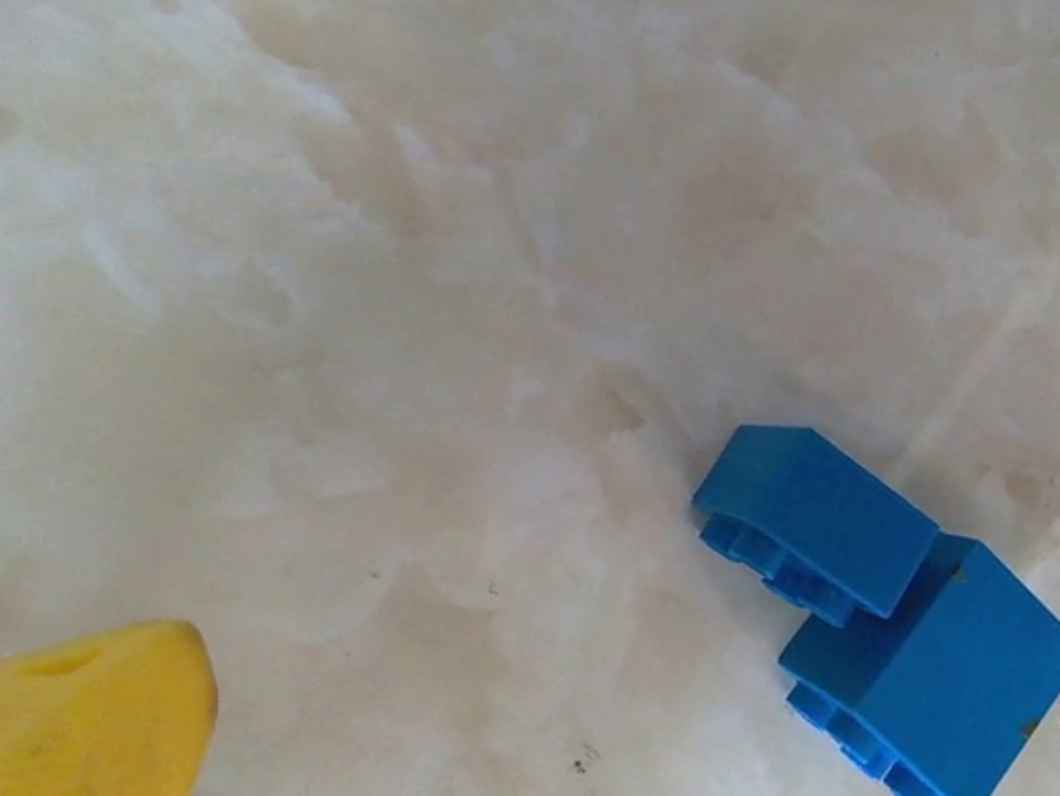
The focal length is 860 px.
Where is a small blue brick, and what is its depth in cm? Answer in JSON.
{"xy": [792, 509], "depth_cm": 14.4}
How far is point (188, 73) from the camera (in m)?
0.15
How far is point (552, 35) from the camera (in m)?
0.17
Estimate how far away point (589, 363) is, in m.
0.17
